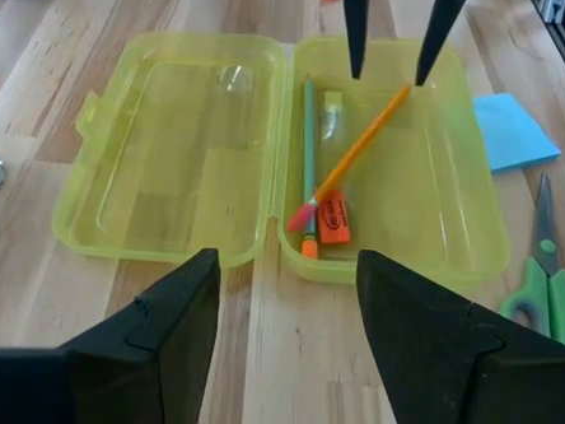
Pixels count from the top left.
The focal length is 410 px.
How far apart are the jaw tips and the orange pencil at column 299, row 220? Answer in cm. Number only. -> 17.4
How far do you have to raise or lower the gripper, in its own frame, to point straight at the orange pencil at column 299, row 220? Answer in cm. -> 5.5 down
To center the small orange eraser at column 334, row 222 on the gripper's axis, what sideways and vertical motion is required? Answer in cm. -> 4.2 right, 5.8 down
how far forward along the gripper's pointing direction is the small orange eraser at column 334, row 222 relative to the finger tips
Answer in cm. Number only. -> 16.8
